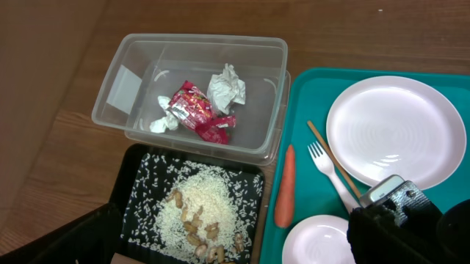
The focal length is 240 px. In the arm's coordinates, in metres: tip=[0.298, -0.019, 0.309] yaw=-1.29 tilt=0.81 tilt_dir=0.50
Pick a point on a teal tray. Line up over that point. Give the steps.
Teal tray: at (320, 83)
Going straight down, the gripper lands at: (277, 215)
Error right in the picture ≈ 0.087 m
Error up in the picture ≈ 0.226 m
Picture right, in the arm's axes = (cos(yaw), sin(yaw)) = (cos(-1.29), sin(-1.29)) = (0.277, -0.961)
Picture up, in the arm's axes = (-sin(yaw), cos(yaw)) = (0.961, 0.277)
Move = error right × picture right + error up × picture up = 0.087 × (0.277, -0.961) + 0.226 × (0.961, 0.277) = (0.241, -0.021) m
Target = tip + move = (0.298, -0.019) + (0.241, -0.021) = (0.539, -0.040) m
Distance to move = √(0.241² + (-0.021)²) = 0.242 m
Lined up already (within 0.02 m)? 0.242 ≥ 0.02, so no
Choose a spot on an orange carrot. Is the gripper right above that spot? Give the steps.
Orange carrot: at (286, 194)
Going straight down, the gripper lands at: (277, 215)
Error right in the picture ≈ 0.015 m
Error up in the picture ≈ 0.031 m
Picture right, in the arm's axes = (cos(yaw), sin(yaw)) = (cos(-1.29), sin(-1.29)) = (0.277, -0.961)
Picture up, in the arm's axes = (-sin(yaw), cos(yaw)) = (0.961, 0.277)
Move = error right × picture right + error up × picture up = 0.015 × (0.277, -0.961) + 0.031 × (0.961, 0.277) = (0.034, -0.006) m
Target = tip + move = (0.298, -0.019) + (0.034, -0.006) = (0.332, -0.025) m
Distance to move = √(0.034² + (-0.006)²) = 0.035 m
Lined up (within 0.02 m)? 0.035 ≥ 0.02, so no
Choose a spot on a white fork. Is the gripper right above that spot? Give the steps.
White fork: at (322, 160)
Going straight down, the gripper lands at: (277, 215)
Error right in the picture ≈ 0.074 m
Error up in the picture ≈ 0.085 m
Picture right, in the arm's axes = (cos(yaw), sin(yaw)) = (cos(-1.29), sin(-1.29)) = (0.277, -0.961)
Picture up, in the arm's axes = (-sin(yaw), cos(yaw)) = (0.961, 0.277)
Move = error right × picture right + error up × picture up = 0.074 × (0.277, -0.961) + 0.085 × (0.961, 0.277) = (0.102, -0.048) m
Target = tip + move = (0.298, -0.019) + (0.102, -0.048) = (0.400, -0.067) m
Distance to move = √(0.102² + (-0.048)²) = 0.113 m
Lined up (within 0.02 m)? 0.113 ≥ 0.02, so no
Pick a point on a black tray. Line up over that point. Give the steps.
Black tray: at (137, 252)
Going straight down, the gripper lands at: (277, 215)
Error right in the picture ≈ -0.249 m
Error up in the picture ≈ -0.066 m
Picture right, in the arm's axes = (cos(yaw), sin(yaw)) = (cos(-1.29), sin(-1.29)) = (0.277, -0.961)
Picture up, in the arm's axes = (-sin(yaw), cos(yaw)) = (0.961, 0.277)
Move = error right × picture right + error up × picture up = -0.249 × (0.277, -0.961) + (-0.066) × (0.961, 0.277) = (-0.132, 0.221) m
Target = tip + move = (0.298, -0.019) + (-0.132, 0.221) = (0.166, 0.202) m
Distance to move = √((-0.132)² + 0.221²) = 0.257 m
Lined up already (within 0.02 m)? 0.257 ≥ 0.02, so no
